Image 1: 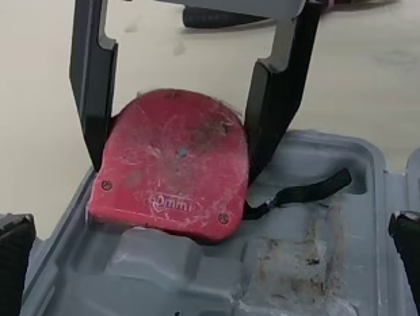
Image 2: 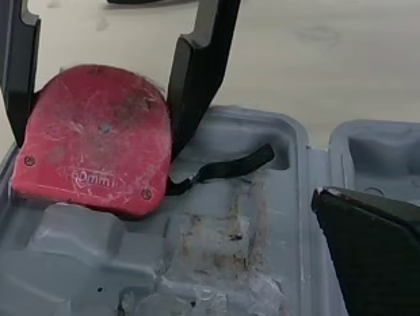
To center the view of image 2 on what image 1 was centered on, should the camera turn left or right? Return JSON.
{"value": "left"}
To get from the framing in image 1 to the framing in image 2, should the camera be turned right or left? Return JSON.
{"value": "right"}
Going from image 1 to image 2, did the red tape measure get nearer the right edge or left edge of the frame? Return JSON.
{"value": "left edge"}
